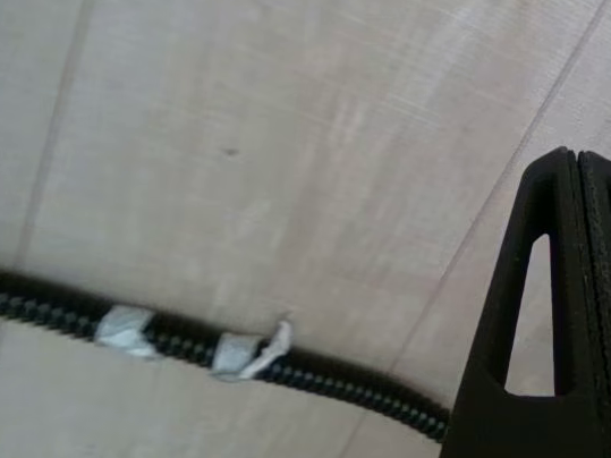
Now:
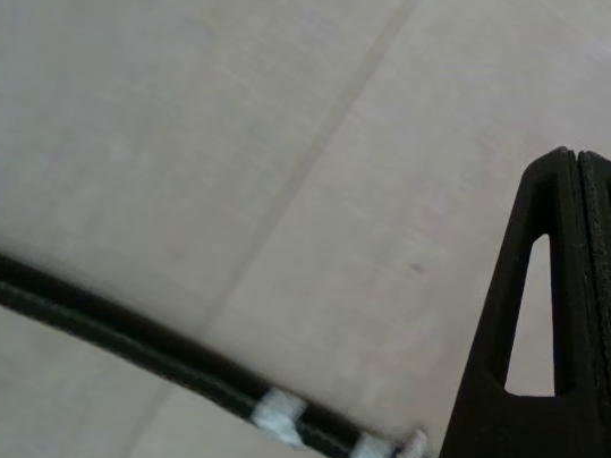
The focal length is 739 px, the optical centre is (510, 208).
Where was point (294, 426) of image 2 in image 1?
[143, 338]
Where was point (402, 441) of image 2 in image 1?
[267, 334]
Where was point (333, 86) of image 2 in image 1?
out of view
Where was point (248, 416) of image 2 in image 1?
[90, 336]
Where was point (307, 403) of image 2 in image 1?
[155, 312]
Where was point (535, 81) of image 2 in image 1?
out of view
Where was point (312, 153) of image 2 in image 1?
[76, 44]
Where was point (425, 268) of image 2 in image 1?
[239, 150]
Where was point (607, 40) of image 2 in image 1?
out of view
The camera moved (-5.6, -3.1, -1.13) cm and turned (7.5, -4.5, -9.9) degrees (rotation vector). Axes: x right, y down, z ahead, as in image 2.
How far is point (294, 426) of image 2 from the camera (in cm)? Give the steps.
In image 1: (143, 338)
Lens distortion: small
Corrected for the turn = (143, 338) rotated by (-7.5, 4.5, 9.9) degrees = (180, 373)
Shift in x = 180 − 294 = -114 px
Pixels from centre = 180 − 510 = -330 px
Depth = (focal length × move right − pixels from centre × move ahead) / shift = (739 × (-5.6) − (-330) × (-1.13)) / (-114) = (-4138.4 − 372.9) / (-114) = -4511.3 / (-114) = 39.6 cm
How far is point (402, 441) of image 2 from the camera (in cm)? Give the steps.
In image 1: (267, 334)
Lens distortion: small
Corrected for the turn = (267, 334) rotated by (-7.5, 4.5, 9.9) degrees = (298, 392)
Shift in x = 298 − 402 = -104 px
Pixels from centre = 298 − 510 = -212 px
Depth = (focal length × move right − pixels from centre × move ahead) / shift = (739 × (-5.6) − (-212) × (-1.13)) / (-104) = (-4138.4 − 239.56) / (-104) = -4377.96 / (-104) = 42.1 cm
